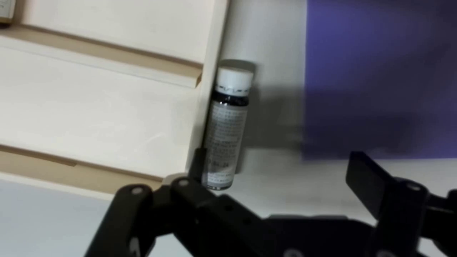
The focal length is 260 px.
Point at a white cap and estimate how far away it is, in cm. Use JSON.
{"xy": [234, 80], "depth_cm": 15.0}
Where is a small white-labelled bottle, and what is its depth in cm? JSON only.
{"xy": [227, 114], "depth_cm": 15.5}
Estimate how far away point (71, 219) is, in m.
0.209
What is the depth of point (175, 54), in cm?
16.4
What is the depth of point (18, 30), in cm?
15.7
